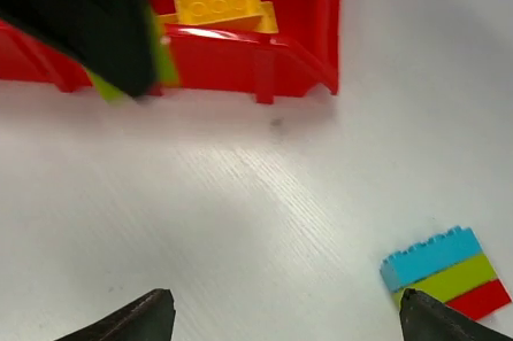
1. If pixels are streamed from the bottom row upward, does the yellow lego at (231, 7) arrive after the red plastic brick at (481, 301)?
yes
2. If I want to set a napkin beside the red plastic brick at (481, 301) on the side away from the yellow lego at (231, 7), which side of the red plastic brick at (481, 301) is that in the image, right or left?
right
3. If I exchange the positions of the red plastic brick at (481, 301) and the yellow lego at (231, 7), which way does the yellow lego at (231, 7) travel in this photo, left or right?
right
